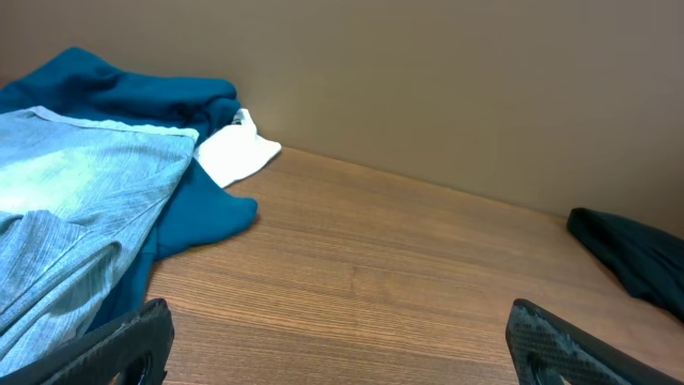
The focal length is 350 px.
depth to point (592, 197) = 698 millimetres
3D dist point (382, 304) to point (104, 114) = 453 millimetres
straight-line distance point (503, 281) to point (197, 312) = 376 millimetres
